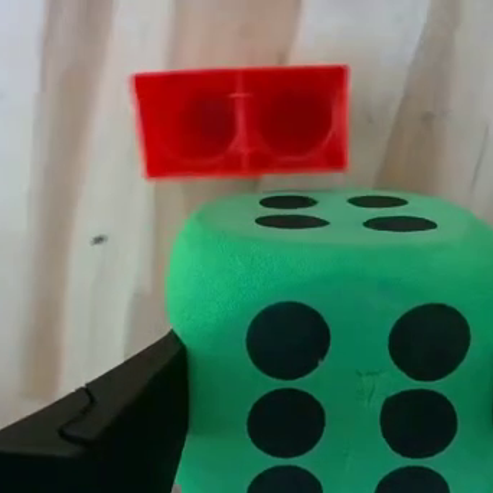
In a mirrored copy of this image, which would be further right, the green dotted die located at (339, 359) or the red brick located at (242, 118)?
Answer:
the red brick
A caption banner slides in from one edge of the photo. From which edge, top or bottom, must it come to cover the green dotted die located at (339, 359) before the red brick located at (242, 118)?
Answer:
bottom
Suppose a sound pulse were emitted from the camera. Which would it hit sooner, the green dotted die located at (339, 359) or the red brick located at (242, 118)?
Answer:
the green dotted die
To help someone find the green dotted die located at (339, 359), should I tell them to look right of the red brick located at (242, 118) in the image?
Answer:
yes
